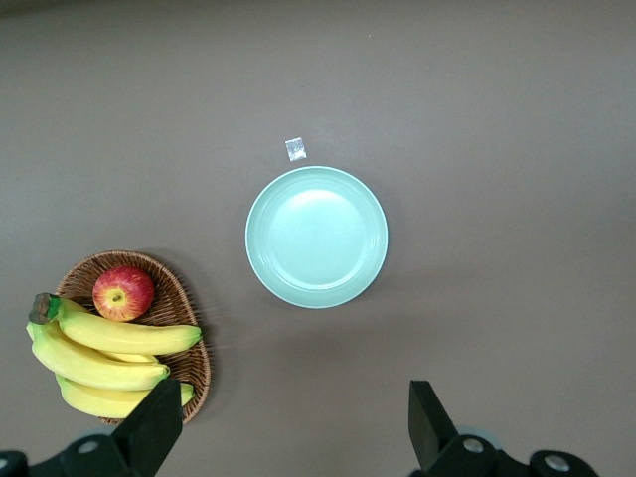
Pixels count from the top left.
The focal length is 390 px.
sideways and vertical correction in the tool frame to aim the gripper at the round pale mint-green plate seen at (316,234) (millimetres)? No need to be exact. right 3; up 41
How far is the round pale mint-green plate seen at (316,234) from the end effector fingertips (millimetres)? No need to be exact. 390
